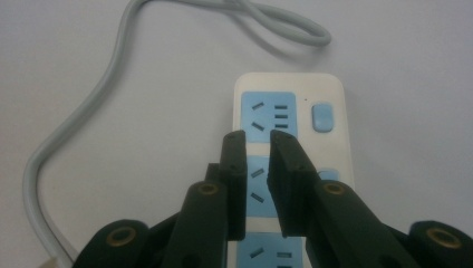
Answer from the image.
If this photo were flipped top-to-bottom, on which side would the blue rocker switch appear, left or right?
right
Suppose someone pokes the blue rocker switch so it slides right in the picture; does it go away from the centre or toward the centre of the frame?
away from the centre
